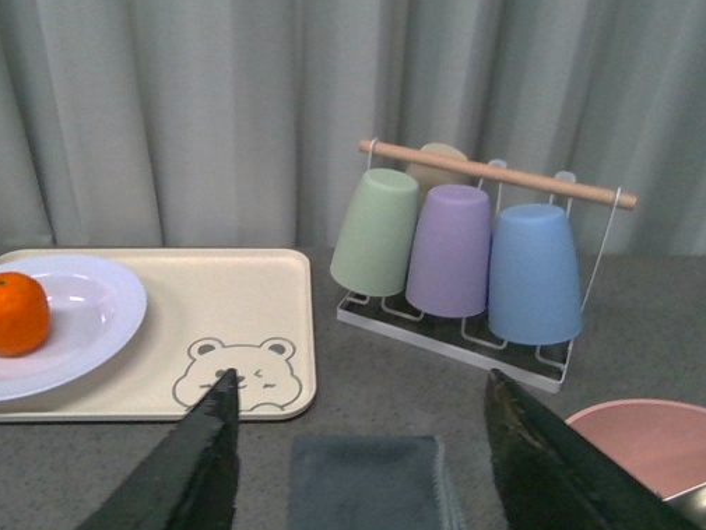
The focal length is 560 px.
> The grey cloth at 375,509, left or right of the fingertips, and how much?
4.2 centimetres to the right.
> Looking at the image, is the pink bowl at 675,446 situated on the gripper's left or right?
Right.
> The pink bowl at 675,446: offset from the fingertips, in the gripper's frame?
24.3 centimetres to the right, 22.8 centimetres down, 18.5 centimetres forward.
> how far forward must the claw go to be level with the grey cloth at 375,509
Approx. 17.8 centimetres.
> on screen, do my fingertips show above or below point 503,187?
Below.
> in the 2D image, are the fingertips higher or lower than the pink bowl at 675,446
Higher.
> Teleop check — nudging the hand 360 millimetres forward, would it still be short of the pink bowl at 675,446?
No.
